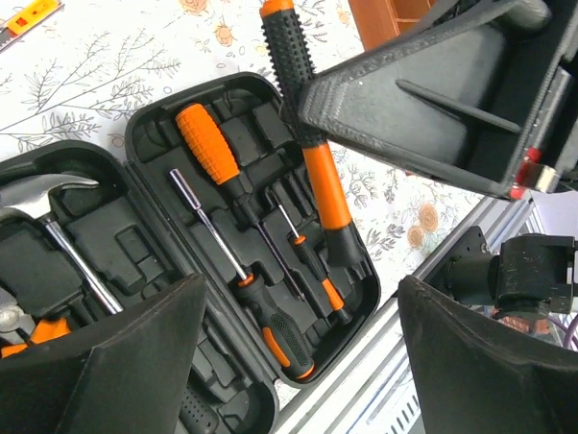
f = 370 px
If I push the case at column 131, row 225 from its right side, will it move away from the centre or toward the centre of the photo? away from the centre
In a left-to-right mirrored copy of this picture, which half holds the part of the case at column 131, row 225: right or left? right
